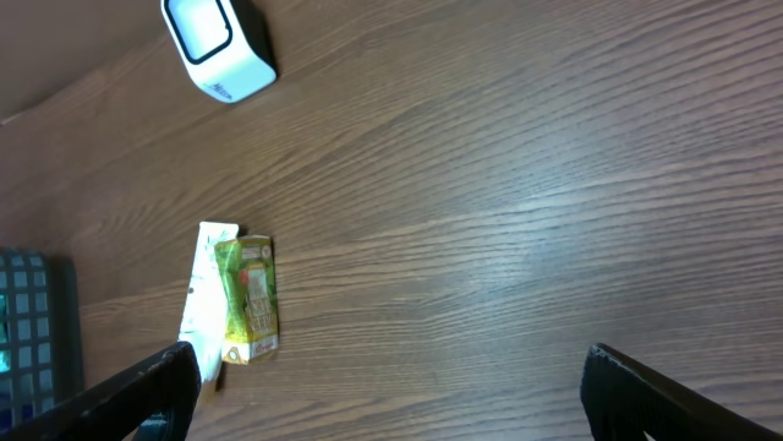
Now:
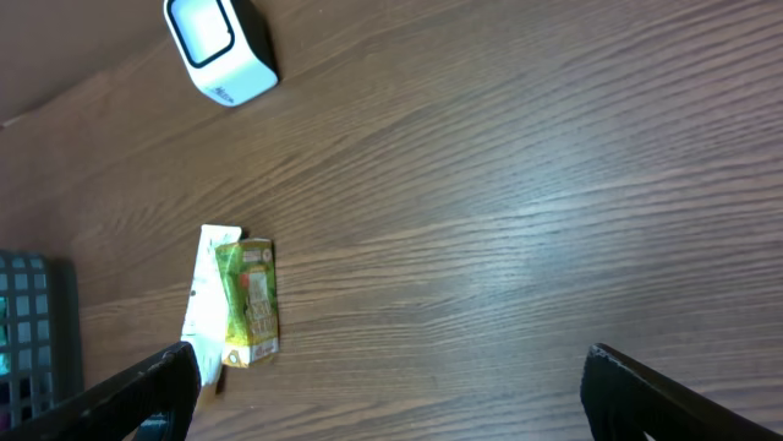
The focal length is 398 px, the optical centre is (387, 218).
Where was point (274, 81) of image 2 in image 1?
[273, 77]
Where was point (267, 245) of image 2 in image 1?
[266, 242]
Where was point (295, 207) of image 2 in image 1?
[294, 204]
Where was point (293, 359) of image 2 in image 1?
[292, 356]
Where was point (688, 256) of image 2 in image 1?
[688, 251]
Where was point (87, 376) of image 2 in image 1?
[87, 374]
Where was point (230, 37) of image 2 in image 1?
[228, 33]
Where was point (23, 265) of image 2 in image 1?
[22, 263]
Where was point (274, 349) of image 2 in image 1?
[274, 346]
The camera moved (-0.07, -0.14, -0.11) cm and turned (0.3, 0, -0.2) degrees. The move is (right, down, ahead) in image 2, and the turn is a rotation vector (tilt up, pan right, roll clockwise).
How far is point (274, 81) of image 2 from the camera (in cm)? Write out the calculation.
Same point in image 1: (273, 77)
Lens distortion: small
Without the rotation = (273, 77) rotated by (-0.3, 0, 0.2) degrees = (274, 79)
Shift in y = 79 − 81 = -2 px, too small to triangulate
Depth ≈ 48.5 cm
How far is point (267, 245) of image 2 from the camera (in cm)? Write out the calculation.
Same point in image 1: (266, 242)
Lens distortion: small
Without the rotation = (266, 242) rotated by (-0.3, 0, 0.2) degrees = (266, 244)
Shift in x = 266 − 267 = -1 px, too small to triangulate
Depth ≈ 46.2 cm
